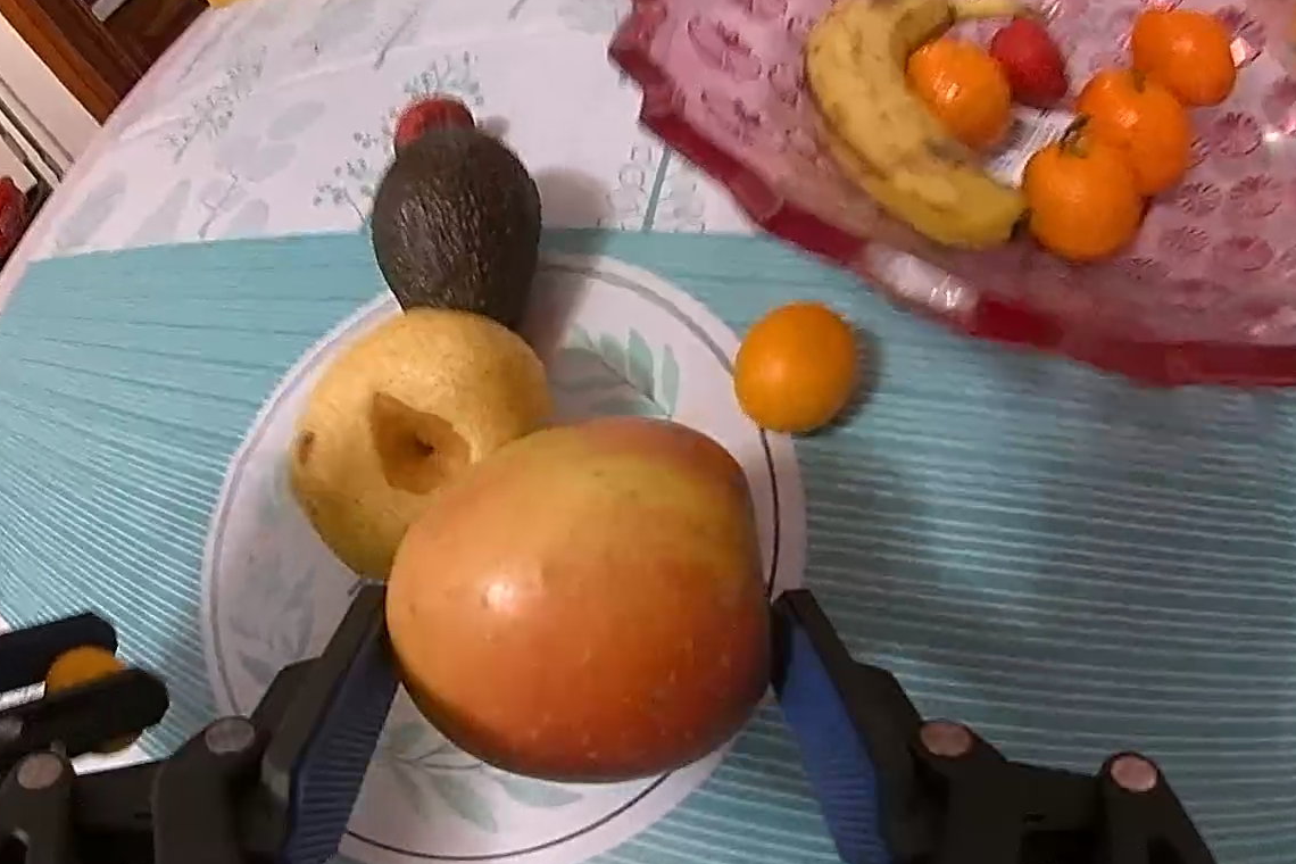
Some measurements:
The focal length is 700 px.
**Find the true width of the loose mandarin at pixel column 798, row 366. I need it in cm. Tell me briefly.**
Approximately 3.3 cm.

**What distance is the dark avocado at pixel column 459, row 231 from the camera at, in cm? Tell me briefly.**
Roughly 19.8 cm from the viewpoint.

**What distance is there between the pitted yellow pear at pixel column 414, row 447 and the dark avocado at pixel column 459, row 231, in cm? Tell me briefly.**
Straight line: 7.2 cm.

**Please report the distance between the lens and the spotted banana at pixel column 897, row 126. I need it in cm. Tell me briefly.**
It's 16.7 cm away.

**Given the big red-yellow apple at pixel column 576, row 600 and the small red fruit at pixel column 1026, row 59, return the one closer to the camera. Tell me briefly.**
The big red-yellow apple is in front.

